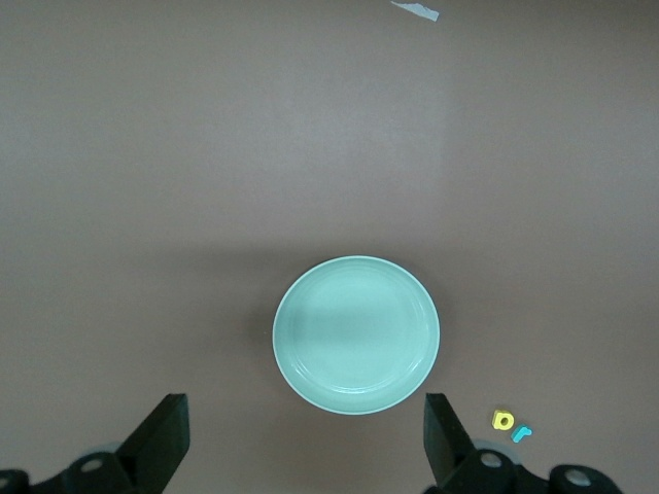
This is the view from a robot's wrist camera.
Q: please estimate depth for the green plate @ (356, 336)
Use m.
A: 0.494 meters from the camera.
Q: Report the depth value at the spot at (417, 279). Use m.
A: Around 0.489 meters.
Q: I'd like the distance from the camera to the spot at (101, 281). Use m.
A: The depth is 0.477 meters.
